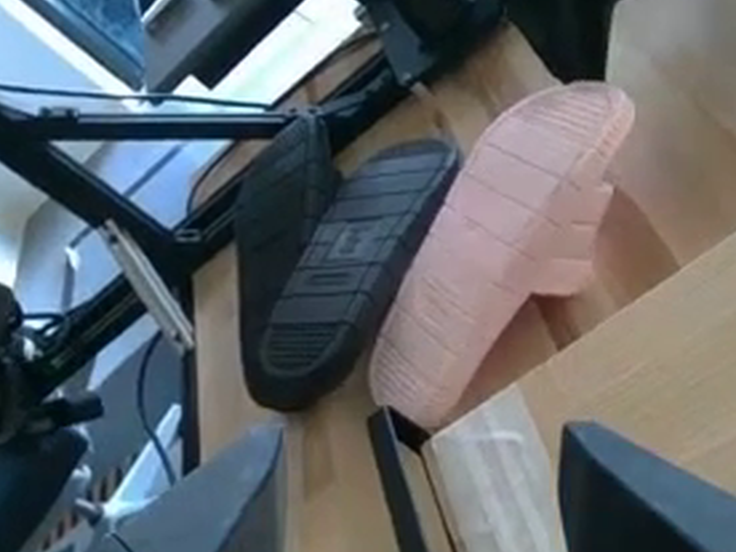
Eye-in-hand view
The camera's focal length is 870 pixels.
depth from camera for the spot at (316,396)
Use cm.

It's roughly 63.3 cm from the lens.

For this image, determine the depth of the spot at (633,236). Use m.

That's 0.547 m.

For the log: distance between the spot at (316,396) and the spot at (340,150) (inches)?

The distance is about 11.7 in.

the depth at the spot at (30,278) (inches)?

The depth is 141.8 in.

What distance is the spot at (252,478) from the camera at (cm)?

The camera is 8.6 cm from the spot at (252,478).

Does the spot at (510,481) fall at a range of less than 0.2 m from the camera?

nope

